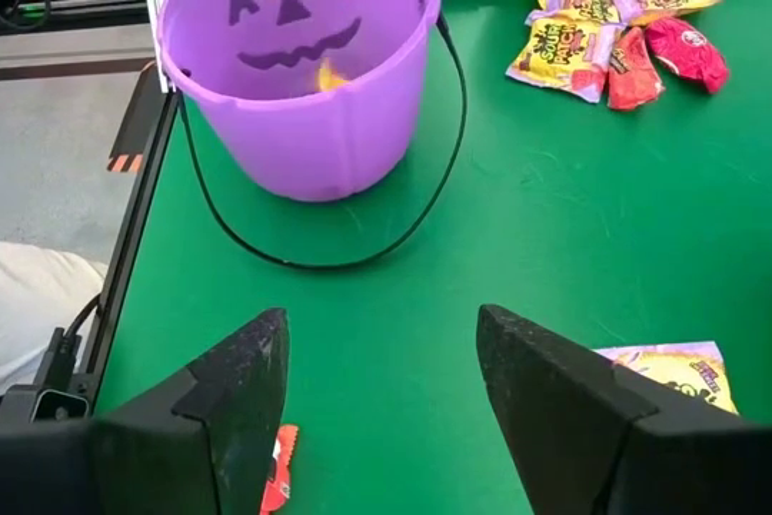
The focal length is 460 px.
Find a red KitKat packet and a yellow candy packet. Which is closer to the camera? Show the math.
Red KitKat packet: at (685, 50), depth ≈ 36.7 cm
Yellow candy packet: at (685, 365), depth ≈ 27.8 cm
Compare the depths: 27.8 < 36.7
Closer: yellow candy packet
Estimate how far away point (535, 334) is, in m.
0.087
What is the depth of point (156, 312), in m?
0.347
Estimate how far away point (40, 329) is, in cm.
56.3
